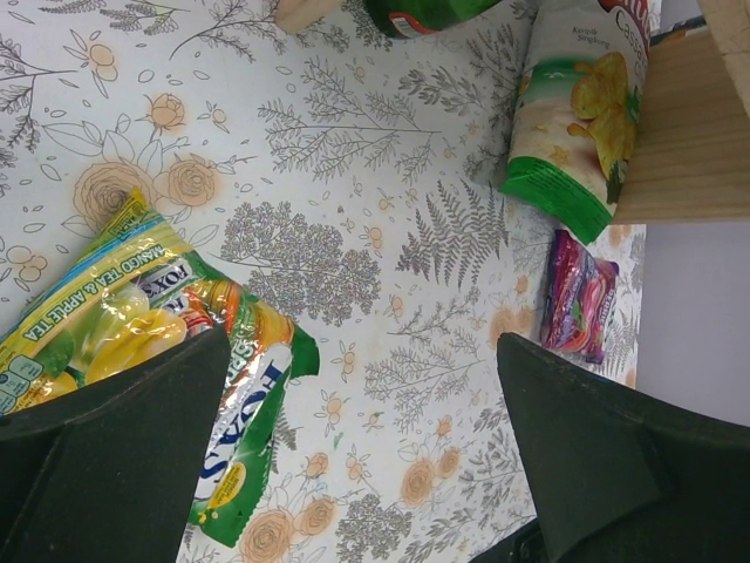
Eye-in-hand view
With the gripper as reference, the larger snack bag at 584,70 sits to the right.
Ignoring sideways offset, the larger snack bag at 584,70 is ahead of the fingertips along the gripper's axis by 322 millimeters.
